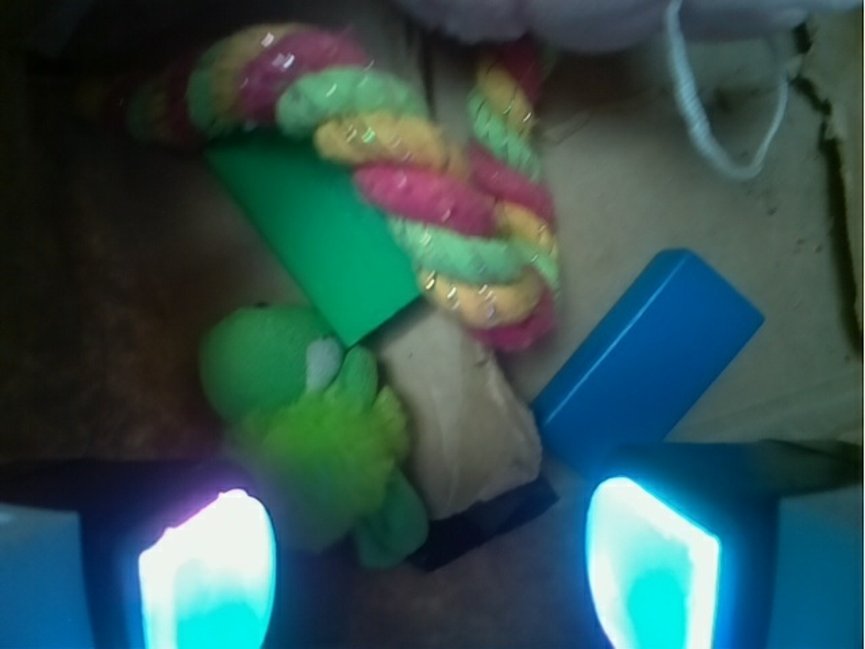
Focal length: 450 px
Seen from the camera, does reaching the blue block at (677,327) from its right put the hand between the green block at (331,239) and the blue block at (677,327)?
no
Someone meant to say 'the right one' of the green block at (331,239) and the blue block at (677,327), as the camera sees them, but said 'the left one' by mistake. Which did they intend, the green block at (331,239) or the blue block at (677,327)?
the blue block
